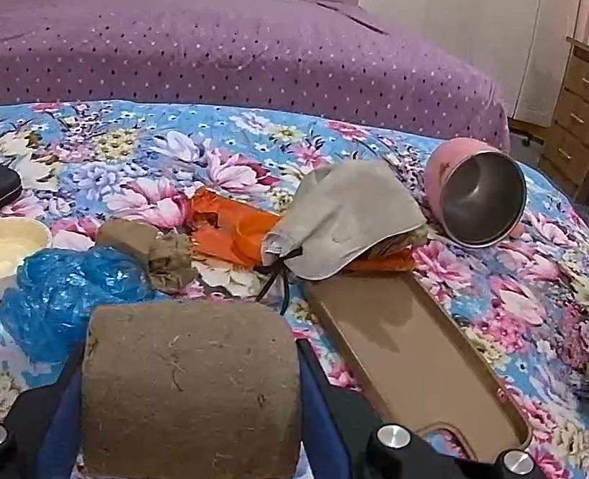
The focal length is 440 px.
how far apart the brown cardboard roll near column 191, row 389 and the phone case near column 414, row 353 Answer: approximately 161 mm
How far from the camera would you say the phone case near column 414, row 353 is? Answer: approximately 230 mm
Let me know the depth of the brown cardboard roll near column 191, row 389. Answer: approximately 99 mm
Pixel column 328, row 451 — depth? Answer: approximately 82 mm
Looking at this photo, what's the depth of pixel column 334, row 16? Answer: approximately 1512 mm
What distance is there between pixel column 474, row 114 and pixel column 334, row 16? Answer: approximately 755 mm
